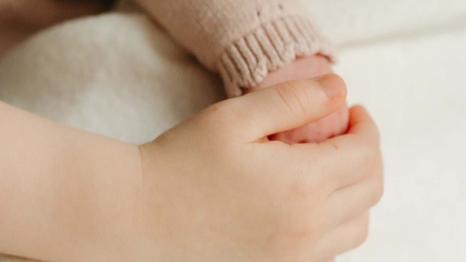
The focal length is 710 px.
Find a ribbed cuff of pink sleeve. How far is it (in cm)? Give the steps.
Position in the image: (269, 51)
Edges: (219, 74), (317, 29)
Span in the image = sqrt((317 - 219)**2 + (74 - 29)**2) = 108 px
Physical span ~ 3.8 cm
Depth = focal length * physical span / span in the image = 710 * 3.8 / 108 = 25.0 cm
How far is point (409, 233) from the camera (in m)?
0.287
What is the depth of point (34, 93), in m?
0.281
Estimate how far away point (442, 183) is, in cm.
29.5
